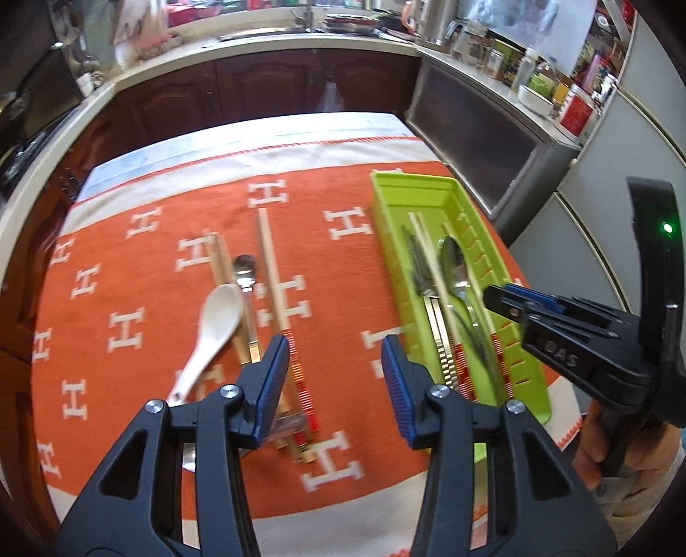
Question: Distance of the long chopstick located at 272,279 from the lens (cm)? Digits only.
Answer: 24.9

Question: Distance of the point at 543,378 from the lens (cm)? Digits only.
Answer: 16.7

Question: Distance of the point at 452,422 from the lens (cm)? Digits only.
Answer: 6.1

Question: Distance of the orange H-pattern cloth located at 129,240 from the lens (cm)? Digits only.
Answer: 26.0

